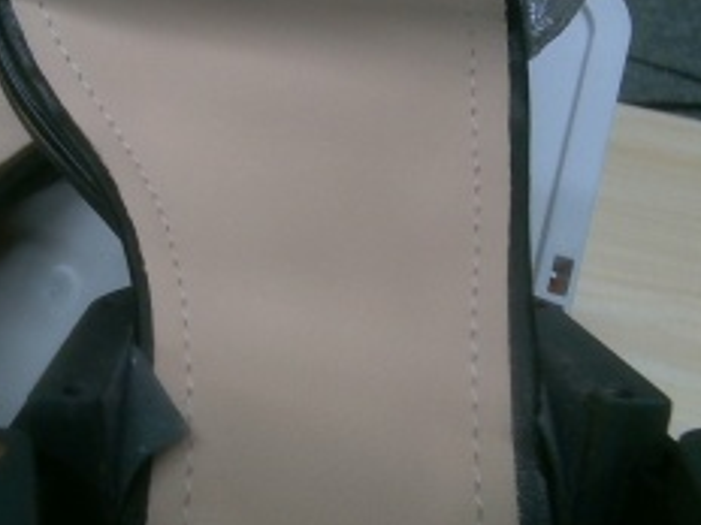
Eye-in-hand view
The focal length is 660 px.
Query: closer to camera: the point at (575, 113) or the point at (400, 206)?
Result: the point at (400, 206)
Query: closer to camera: the point at (497, 188) or the point at (672, 140)?
Result: the point at (497, 188)
Query: closer to camera: the point at (602, 297) or the point at (584, 179)?
Result: the point at (584, 179)
Query: Depth reading at the point at (436, 212)?
Result: about 8.7 cm
Query: Estimate how far the point at (575, 113) lies from the point at (400, 206) in the physical scene.
Result: about 10.3 cm
